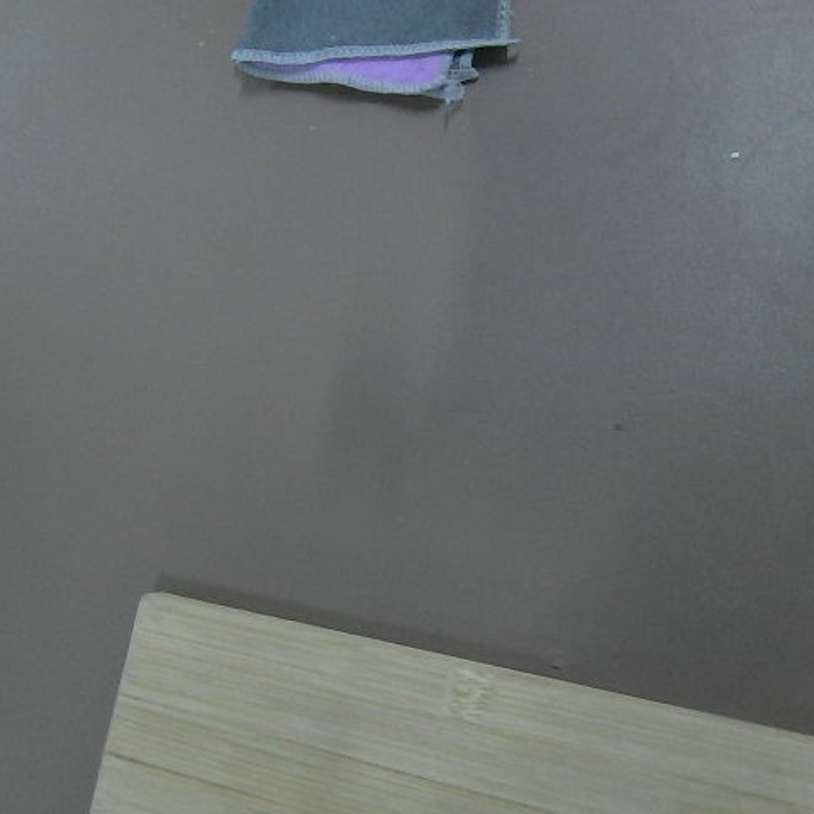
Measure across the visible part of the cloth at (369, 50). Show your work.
Real size ≈ 11.5 cm
Edges: (236, 50), (472, 50)
Apparent size = 472 − 236 = 236 px
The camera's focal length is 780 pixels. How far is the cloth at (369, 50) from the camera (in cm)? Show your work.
Depth = focal length × real size / apparent size = 780 × 11.5 / 236 = 38.0 cm
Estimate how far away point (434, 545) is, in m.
0.32
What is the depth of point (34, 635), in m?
0.36
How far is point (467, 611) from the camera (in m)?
0.31
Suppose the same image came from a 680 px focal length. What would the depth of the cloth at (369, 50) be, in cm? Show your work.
Depth = focal length × real size / apparent size = 680 × 11.5 / 236 = 33.1 cm
